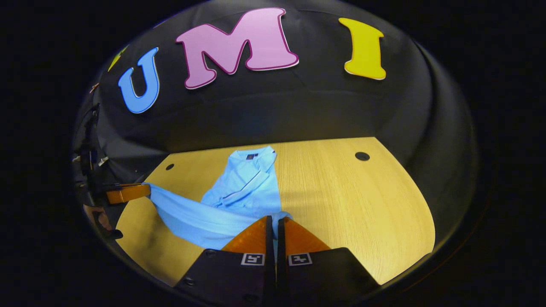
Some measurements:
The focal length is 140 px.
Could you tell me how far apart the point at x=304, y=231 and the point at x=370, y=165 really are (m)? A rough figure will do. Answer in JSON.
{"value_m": 0.39}
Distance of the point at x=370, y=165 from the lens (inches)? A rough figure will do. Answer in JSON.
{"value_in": 14}
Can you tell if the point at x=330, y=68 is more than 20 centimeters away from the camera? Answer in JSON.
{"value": true}
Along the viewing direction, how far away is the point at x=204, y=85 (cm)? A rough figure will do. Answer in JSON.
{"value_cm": 32}
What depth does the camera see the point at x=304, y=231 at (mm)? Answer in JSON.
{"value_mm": 102}
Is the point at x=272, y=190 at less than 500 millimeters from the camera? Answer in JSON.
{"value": true}
